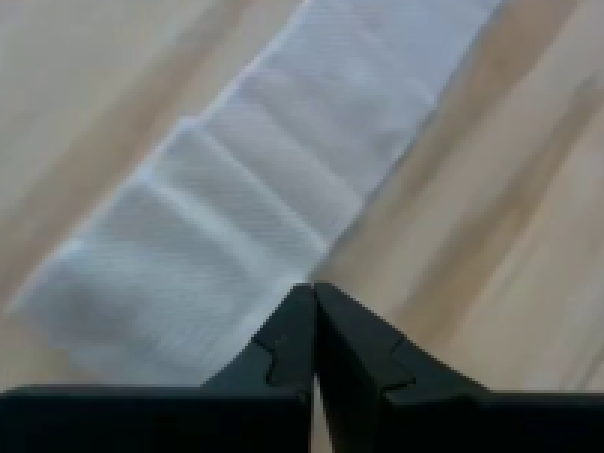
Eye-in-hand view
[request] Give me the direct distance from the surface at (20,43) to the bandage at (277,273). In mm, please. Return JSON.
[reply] {"estimate_mm": 131}
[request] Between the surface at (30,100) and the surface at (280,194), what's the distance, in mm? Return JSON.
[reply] {"estimate_mm": 101}
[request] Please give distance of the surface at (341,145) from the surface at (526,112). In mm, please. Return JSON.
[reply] {"estimate_mm": 105}
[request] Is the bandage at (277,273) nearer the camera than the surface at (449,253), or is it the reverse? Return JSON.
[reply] {"estimate": "bandage at (277,273)"}
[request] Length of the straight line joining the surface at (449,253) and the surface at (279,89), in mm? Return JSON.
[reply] {"estimate_mm": 107}
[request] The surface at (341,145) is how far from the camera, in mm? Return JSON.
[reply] {"estimate_mm": 194}
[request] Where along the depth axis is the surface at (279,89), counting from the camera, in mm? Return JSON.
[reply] {"estimate_mm": 186}
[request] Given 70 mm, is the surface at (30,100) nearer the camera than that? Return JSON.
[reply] {"estimate": false}
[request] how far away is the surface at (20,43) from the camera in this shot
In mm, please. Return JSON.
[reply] {"estimate_mm": 153}
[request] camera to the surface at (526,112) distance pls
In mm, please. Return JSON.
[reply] {"estimate_mm": 230}
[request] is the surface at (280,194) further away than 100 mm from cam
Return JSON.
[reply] {"estimate": true}
